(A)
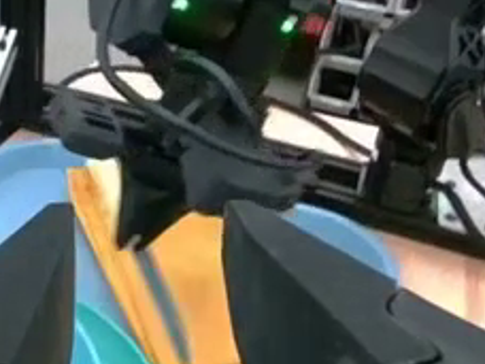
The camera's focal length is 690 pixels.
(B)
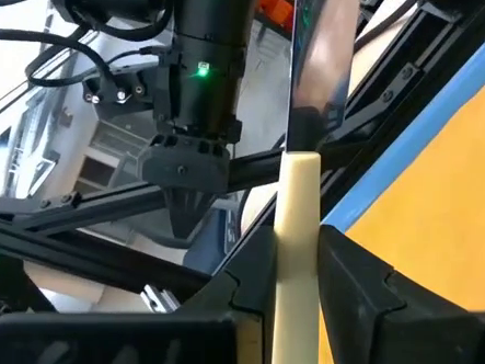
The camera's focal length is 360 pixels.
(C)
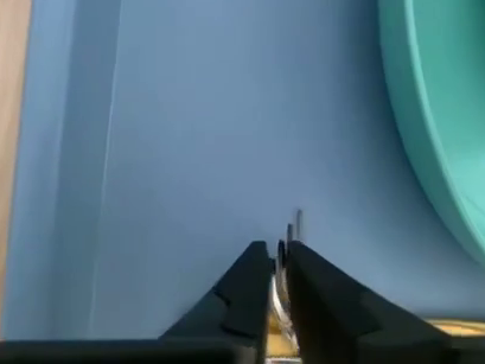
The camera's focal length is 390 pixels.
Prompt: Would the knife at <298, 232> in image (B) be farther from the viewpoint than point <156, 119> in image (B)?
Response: No

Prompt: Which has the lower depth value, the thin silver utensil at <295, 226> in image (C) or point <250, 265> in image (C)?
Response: That's point <250, 265> in image (C).

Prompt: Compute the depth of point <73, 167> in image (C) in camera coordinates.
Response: Roughly 10.5 centimeters from the viewpoint.

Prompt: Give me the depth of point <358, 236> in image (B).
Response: Somewhere near 24.0 centimeters.

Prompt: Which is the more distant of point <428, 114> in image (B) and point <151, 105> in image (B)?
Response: My answer is point <151, 105> in image (B).

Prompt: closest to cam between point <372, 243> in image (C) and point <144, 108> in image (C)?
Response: Point <144, 108> in image (C) sits closer.

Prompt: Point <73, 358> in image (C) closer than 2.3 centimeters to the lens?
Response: No

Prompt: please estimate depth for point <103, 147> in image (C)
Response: Close to 10.8 centimeters.

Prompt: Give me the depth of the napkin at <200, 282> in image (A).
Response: Close to 51.9 centimeters.

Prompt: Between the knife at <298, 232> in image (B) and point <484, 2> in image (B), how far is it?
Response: approx 21.7 centimeters

